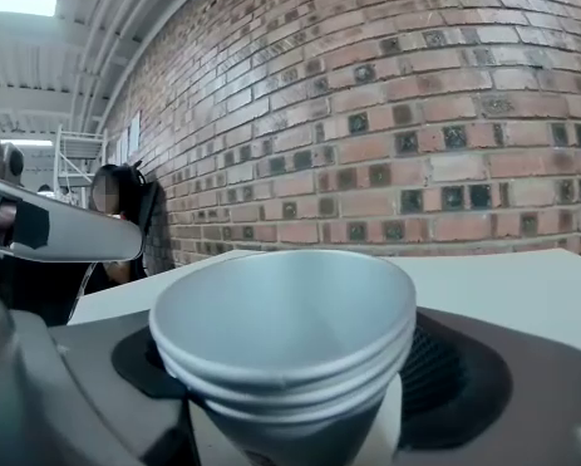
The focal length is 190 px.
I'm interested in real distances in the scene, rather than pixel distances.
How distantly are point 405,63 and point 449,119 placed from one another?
150 mm

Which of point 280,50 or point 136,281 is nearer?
point 136,281

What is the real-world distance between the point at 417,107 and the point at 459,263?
297mm

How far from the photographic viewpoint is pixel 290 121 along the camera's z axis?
41.5cm

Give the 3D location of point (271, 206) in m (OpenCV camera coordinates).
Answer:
(-0.049, -0.068, 0.487)

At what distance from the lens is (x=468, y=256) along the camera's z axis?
0.844ft

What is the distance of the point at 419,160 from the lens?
29.3 cm

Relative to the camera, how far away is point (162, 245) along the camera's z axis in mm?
885

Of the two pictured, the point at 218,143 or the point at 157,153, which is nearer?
the point at 218,143

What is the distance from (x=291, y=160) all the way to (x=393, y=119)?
0.24 m

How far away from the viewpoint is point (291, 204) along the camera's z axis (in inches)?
17.86

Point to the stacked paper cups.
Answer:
(287, 351)

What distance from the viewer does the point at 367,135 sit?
33.4 centimetres

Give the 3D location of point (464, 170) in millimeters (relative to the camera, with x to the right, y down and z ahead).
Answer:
(315, -107, 252)

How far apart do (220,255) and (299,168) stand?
0.969 feet

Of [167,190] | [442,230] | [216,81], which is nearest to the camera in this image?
[442,230]

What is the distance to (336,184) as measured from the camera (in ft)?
1.27

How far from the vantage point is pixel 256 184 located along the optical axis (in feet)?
1.64
